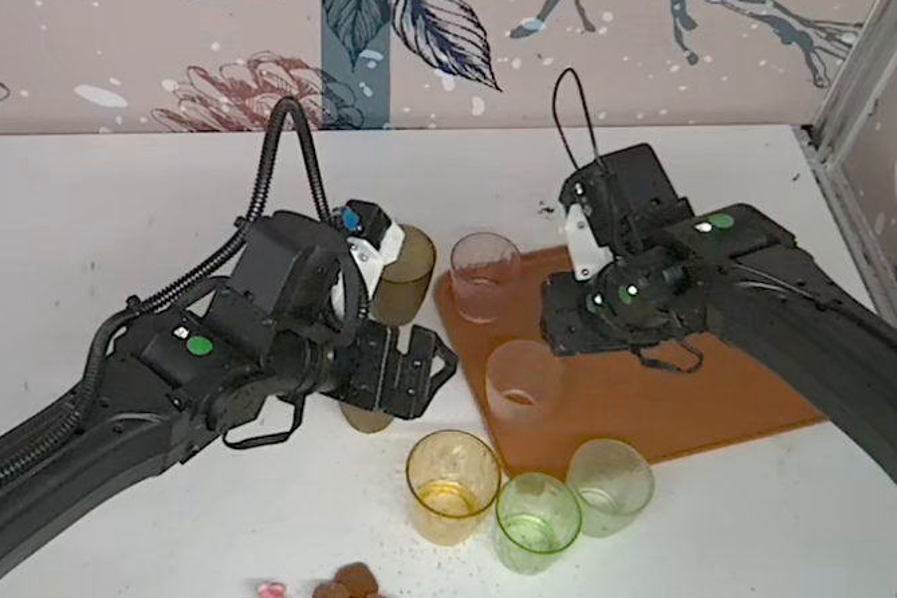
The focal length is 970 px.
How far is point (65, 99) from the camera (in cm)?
121.8
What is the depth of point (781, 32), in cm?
116.1
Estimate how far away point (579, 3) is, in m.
1.134
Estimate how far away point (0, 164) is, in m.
1.232
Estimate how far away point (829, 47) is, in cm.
117.3
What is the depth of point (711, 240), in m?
0.625
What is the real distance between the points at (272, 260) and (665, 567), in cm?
53.0
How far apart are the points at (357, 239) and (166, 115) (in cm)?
59.1
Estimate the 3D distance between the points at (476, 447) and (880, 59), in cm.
71.8
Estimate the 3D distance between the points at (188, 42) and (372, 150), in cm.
26.5
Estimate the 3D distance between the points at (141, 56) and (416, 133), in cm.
35.9
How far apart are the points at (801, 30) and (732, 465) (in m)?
0.539
